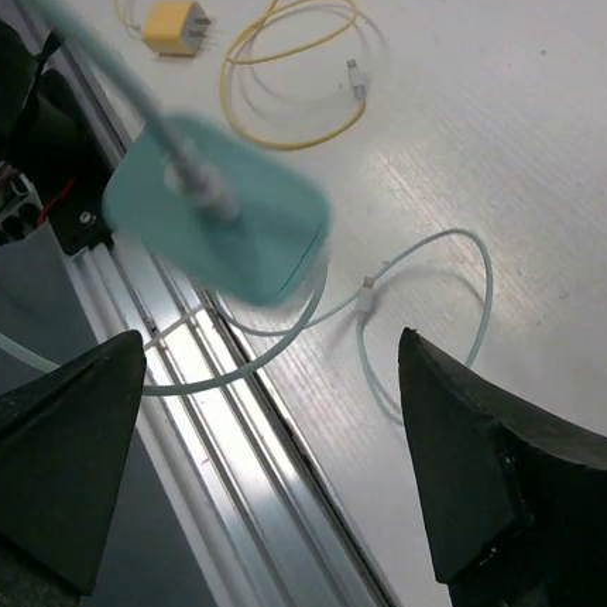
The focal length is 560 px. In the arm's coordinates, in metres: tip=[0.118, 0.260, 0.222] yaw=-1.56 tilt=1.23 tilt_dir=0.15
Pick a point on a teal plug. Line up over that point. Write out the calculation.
Teal plug: at (256, 257)
Where the gripper would land: (412, 412)
Error right in the image ≈ 0.010 m (as if seen from straight overhead; perspective puts the point's pixel left of the landing spot)
Error up in the image ≈ 0.013 m
Image right, in the arm's axes = (cos(yaw), sin(yaw)) = (cos(-1.56), sin(-1.56)) = (0.011, -1.000)
Image up, in the arm's axes = (-sin(yaw), cos(yaw)) = (1.000, 0.011)
Move = error right · image right + error up · image up = 0.010 · (0.011, -1.000) + 0.013 · (1.000, 0.011) = (0.013, -0.010) m
Target = tip + move = (0.118, 0.260) + (0.013, -0.010) = (0.131, 0.250) m
Distance to move = √(0.013² + (-0.010)²) = 0.016 m
Lined up before moving (within 0.02 m)? 0.016 < 0.02, so yes
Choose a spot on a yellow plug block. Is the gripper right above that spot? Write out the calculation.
Yellow plug block: at (174, 27)
Where the gripper would land: (412, 412)
Error right in the image ≈ -0.171 m
Error up in the image ≈ 0.319 m
Image right, in the arm's axes = (cos(yaw), sin(yaw)) = (cos(-1.56), sin(-1.56)) = (0.011, -1.000)
Image up, in the arm's axes = (-sin(yaw), cos(yaw)) = (1.000, 0.011)
Move = error right · image right + error up · image up = -0.171 · (0.011, -1.000) + 0.319 · (1.000, 0.011) = (0.317, 0.175) m
Target = tip + move = (0.118, 0.260) + (0.317, 0.175) = (0.435, 0.435) m
Distance to move = √(0.317² + 0.175²) = 0.362 m
Lined up (within 0.02 m)? 0.362 ≥ 0.02, so no
